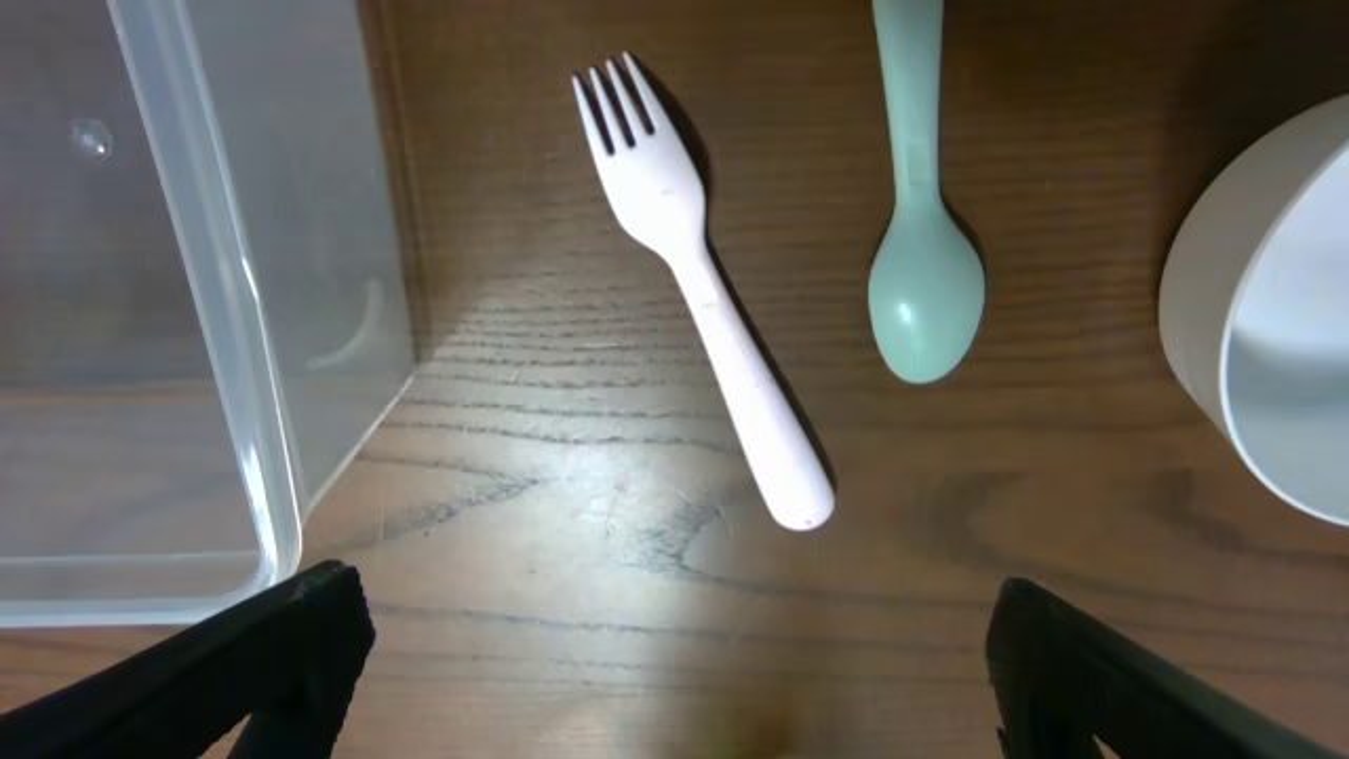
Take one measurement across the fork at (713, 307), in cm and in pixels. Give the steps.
Real size: about 15.8 cm
Edge pixels: (593, 67), (821, 523)
Size in the image = sqrt((821 - 593)^2 + (523 - 67)^2) = 510 px
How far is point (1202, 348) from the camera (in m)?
0.171
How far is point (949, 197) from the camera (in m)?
0.197
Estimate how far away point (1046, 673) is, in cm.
8.1
